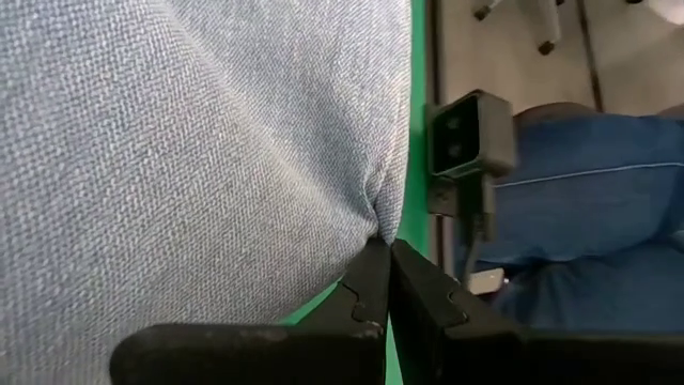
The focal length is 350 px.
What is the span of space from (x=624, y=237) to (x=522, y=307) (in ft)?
0.516

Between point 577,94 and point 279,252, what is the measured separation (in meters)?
2.176

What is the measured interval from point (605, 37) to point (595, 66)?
296 millimetres

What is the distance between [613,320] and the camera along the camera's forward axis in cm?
39.5

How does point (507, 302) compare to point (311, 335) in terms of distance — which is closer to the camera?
point (311, 335)

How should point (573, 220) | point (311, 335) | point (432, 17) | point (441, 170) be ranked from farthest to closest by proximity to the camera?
1. point (573, 220)
2. point (432, 17)
3. point (441, 170)
4. point (311, 335)

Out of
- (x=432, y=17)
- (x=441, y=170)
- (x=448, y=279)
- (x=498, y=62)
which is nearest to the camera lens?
(x=448, y=279)

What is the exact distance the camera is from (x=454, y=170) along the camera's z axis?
0.669ft

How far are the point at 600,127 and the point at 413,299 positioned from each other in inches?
20.28

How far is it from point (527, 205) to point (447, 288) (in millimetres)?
399

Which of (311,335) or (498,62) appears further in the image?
(498,62)

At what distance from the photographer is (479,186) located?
0.649 ft

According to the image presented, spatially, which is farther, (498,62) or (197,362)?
(498,62)

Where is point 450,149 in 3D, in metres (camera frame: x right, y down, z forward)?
(0.064, -0.028, 0.209)

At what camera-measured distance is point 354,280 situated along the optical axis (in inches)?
2.99

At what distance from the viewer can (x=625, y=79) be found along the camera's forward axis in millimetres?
2023

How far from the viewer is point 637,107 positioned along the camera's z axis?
1.991 meters

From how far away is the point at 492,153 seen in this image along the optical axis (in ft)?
0.612

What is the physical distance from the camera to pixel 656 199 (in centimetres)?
42.9

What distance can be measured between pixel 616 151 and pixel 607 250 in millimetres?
126

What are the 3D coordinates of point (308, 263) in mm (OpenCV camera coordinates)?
(-11, 20, 102)

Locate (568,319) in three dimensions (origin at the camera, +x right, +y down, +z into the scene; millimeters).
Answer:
(265, 146, 406)

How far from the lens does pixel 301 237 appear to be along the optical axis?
10.2 centimetres
